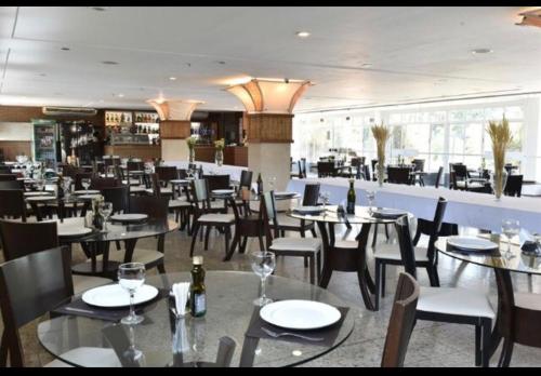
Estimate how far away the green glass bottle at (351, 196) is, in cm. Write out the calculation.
Endpoints: (351, 178), (351, 214)
True span ≈ 34.1 cm
Apparent span = 214 − 178 = 36 px
Focal length ≈ 470 px
Depth = focal length × true span ÷ apparent span = 470 × 34.1 ÷ 36 = 445.2 cm
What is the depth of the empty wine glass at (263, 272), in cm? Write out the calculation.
Endpoints: (263, 250), (263, 306)
True span ≈ 23.6 cm
Apparent span = 306 − 250 = 56 px
Depth = focal length × true span ÷ apparent span = 470 × 23.6 ÷ 56 = 198.1 cm
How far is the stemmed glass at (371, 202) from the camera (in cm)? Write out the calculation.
Endpoints: (371, 189), (371, 214)
True span ≈ 24.4 cm
Apparent span = 214 − 189 = 25 px
Depth = focal length × true span ÷ apparent span = 470 × 24.4 ÷ 25 = 458.7 cm
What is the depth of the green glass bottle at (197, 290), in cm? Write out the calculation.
Endpoints: (197, 255), (197, 317)
True span ≈ 24.3 cm
Apparent span = 317 − 255 = 62 px
Depth = focal length × true span ÷ apparent span = 470 × 24.3 ÷ 62 = 184.2 cm
